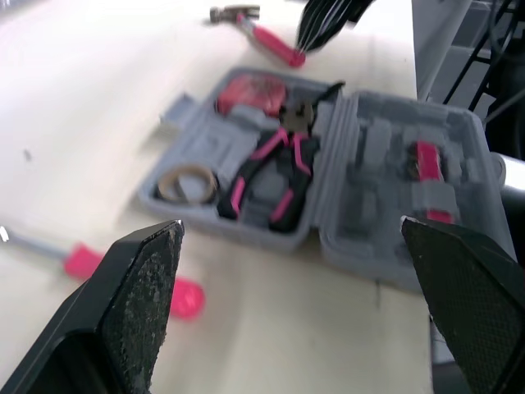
Input: Is the tape roll's width under 3 inches?
Output: yes
Input: Which is farther out, the tape roll or the hammer?
Output: the hammer
Input: Work out how far the tape roll at (168, 184) is from the hammer at (241, 16). (Unit: inches)
Output: 13.0 inches
